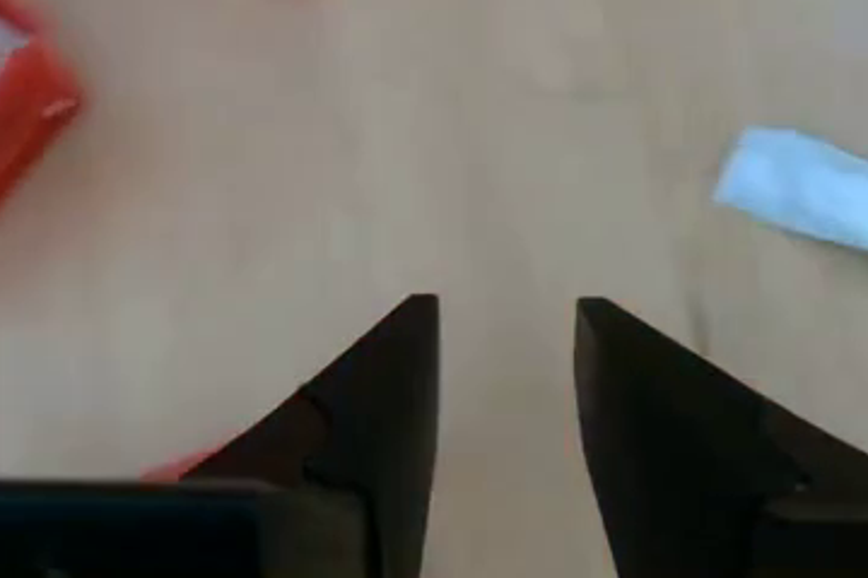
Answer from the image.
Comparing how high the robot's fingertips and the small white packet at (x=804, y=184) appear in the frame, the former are lower.
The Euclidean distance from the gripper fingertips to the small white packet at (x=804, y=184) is 19.8 cm.
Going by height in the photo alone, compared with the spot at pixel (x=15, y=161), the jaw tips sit lower.
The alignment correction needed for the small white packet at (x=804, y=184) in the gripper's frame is 12.1 cm to the right and 3.0 cm down.
